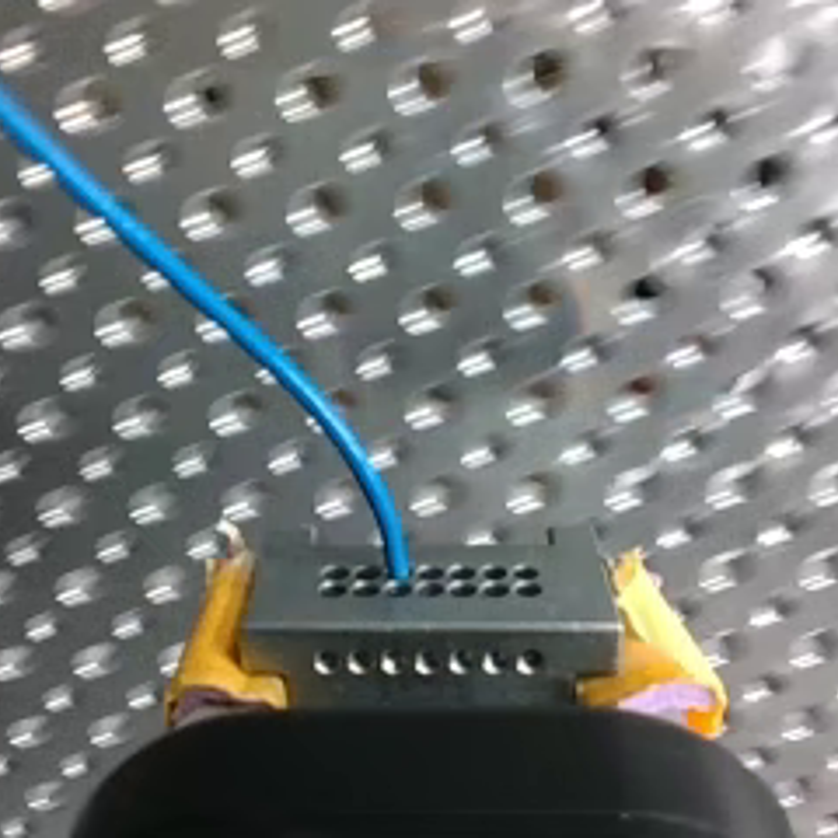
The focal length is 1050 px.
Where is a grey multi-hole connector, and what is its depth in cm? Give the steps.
Position in the image: (487, 633)
Edges: (246, 618), (616, 618)
Size in the image = 616 - 246 = 370 px
Real size ≈ 4.3 cm
Distance = focal length * real size / size in the image = 1050 * 4.3 / 370 = 12.2 cm
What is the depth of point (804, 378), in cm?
20.2
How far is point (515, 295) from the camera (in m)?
0.199
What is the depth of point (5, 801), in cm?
26.4
